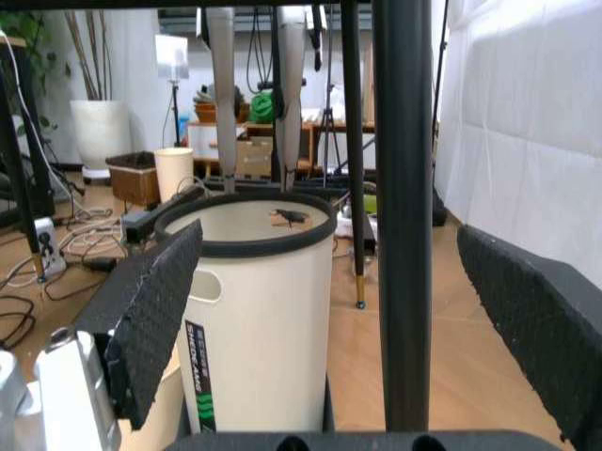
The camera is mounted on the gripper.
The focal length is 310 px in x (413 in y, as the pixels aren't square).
Pixel 81,156 appears at a camera distance of 2.4 metres.
Pixel 506,191 appears at a camera distance of 1.2 metres.
Pixel 450,148 appears at a camera distance of 1.8 metres.
Pixel 355,192 appears at a camera distance of 0.9 metres.
Pixel 548,203 appears at a camera distance of 0.9 metres.
Pixel 167,86 appears at a camera distance of 2.6 metres.
